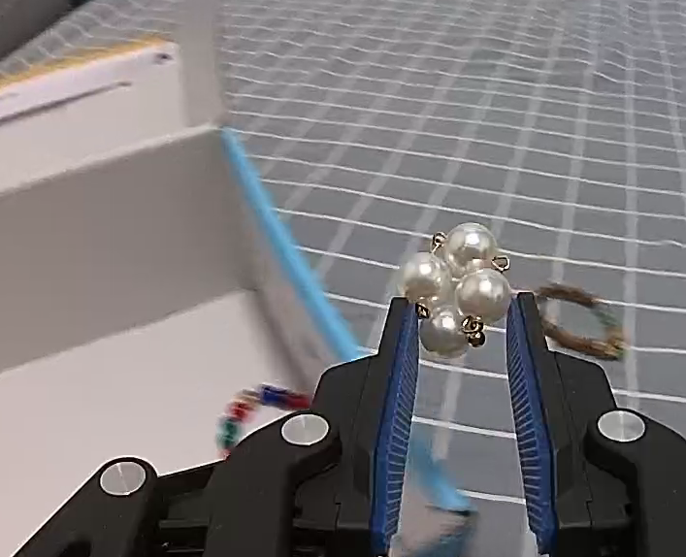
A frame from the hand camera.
1. Find the open white box. Give the pixel, then the depth in cm. Not visible? Then just say "can't see it".
(9, 276), 30.2 cm
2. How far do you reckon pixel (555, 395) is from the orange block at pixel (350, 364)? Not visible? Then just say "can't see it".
can't see it
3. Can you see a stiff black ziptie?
no
